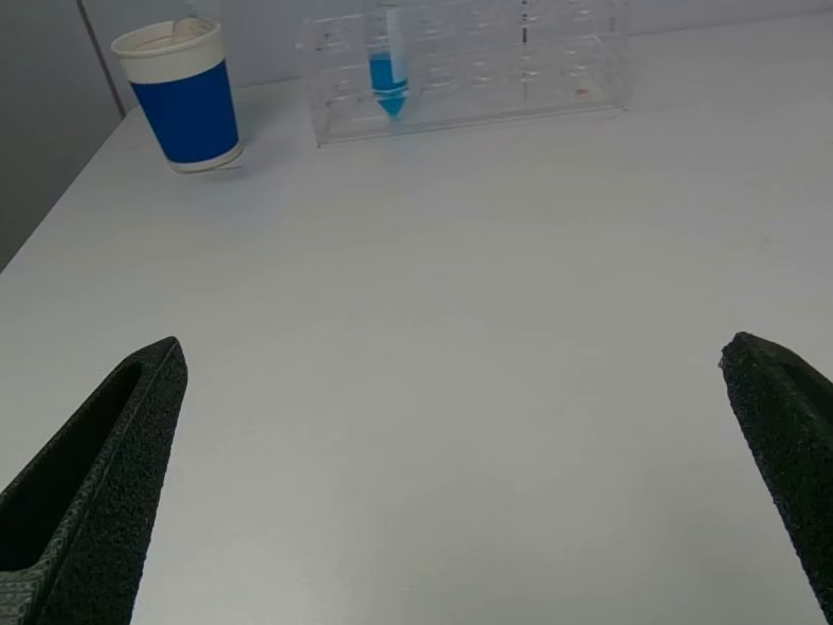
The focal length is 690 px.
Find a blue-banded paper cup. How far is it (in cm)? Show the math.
Position in the image: (174, 65)
Opposite edges: (140, 103), (230, 88)
Span in the image = √((230 − 140)² + (103 − 88)²) = 91 px
True span ≈ 6.3 cm
Depth = focal length × true span / span in the image = 690 × 6.3 / 91 = 47.8 cm
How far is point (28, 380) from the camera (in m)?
0.352
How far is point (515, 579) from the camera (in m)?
0.235
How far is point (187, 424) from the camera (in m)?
0.313
